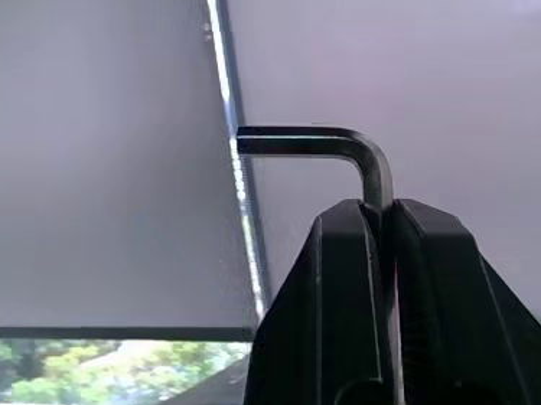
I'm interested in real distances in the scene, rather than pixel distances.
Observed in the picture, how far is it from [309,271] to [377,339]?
0.01m

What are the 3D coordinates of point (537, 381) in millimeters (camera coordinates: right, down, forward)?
(29, 19, 60)

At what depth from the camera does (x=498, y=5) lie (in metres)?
0.56

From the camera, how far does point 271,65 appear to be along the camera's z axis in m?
0.73

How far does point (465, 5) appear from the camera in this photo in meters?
0.58

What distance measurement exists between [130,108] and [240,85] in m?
0.19

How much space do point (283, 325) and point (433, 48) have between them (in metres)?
0.59

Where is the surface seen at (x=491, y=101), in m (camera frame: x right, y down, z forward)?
(0.231, -0.106, 0.580)

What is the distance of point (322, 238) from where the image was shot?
7.9 cm

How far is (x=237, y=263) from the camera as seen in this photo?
2.662ft

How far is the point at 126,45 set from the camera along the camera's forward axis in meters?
0.84

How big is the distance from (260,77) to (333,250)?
27.13 inches

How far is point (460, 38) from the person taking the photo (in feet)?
1.92

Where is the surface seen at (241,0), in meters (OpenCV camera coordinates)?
(-0.037, -0.263, 0.738)

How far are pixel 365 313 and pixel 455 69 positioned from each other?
58.3cm

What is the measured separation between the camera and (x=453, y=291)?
0.07 m

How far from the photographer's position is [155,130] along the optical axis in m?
0.84
